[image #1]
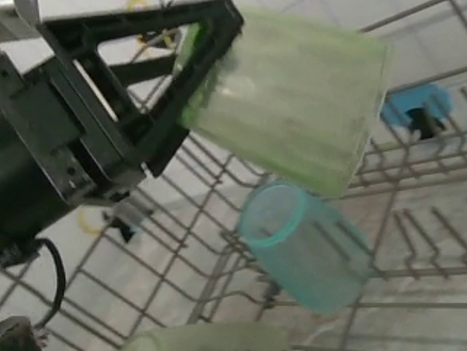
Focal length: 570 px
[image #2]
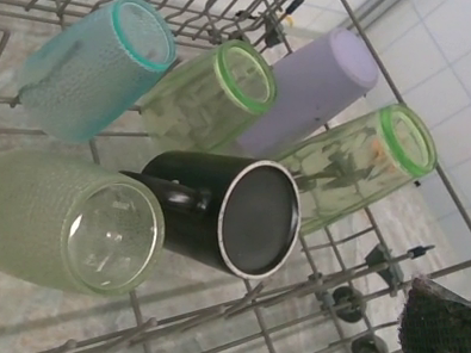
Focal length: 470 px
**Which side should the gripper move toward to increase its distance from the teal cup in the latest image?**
right

